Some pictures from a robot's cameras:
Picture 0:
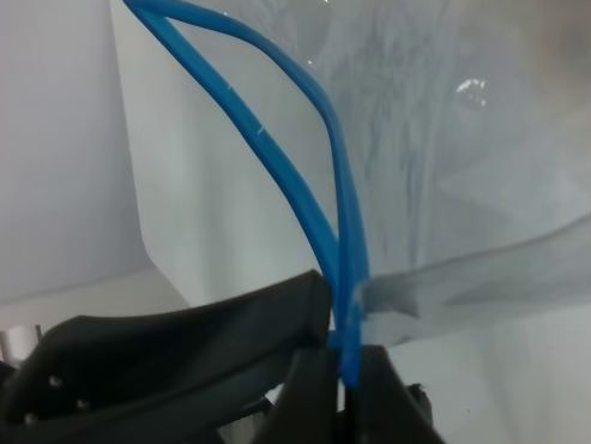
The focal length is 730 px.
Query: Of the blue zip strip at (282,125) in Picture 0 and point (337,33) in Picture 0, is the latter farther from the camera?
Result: no
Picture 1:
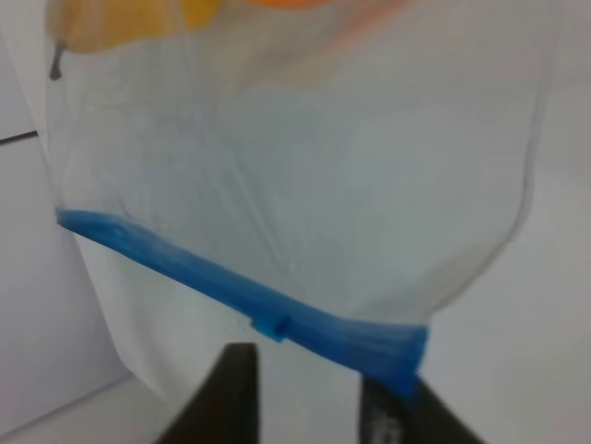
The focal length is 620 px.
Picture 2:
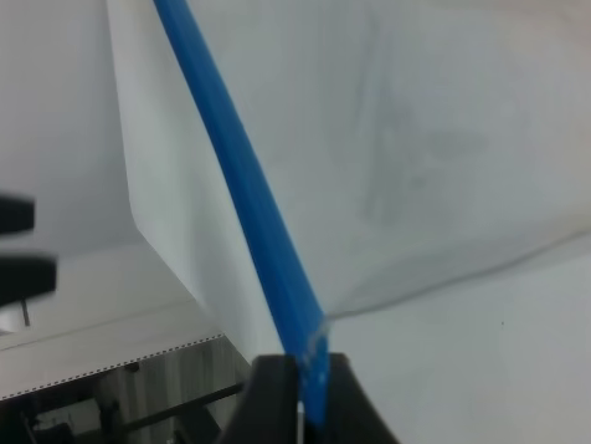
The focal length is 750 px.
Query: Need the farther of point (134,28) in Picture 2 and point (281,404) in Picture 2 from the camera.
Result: point (134,28) in Picture 2
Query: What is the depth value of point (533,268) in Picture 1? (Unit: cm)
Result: about 22.3 centimetres
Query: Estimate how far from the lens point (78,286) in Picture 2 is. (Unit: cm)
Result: about 124.2 centimetres
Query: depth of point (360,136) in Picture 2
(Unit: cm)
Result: about 36.6 centimetres
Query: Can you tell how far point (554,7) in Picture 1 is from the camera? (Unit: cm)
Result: about 18.3 centimetres
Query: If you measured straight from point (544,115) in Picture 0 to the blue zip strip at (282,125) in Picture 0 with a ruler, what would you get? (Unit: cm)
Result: about 20.3 centimetres
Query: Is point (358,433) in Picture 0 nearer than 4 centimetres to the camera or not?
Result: no
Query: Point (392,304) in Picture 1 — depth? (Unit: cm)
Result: about 29.5 centimetres
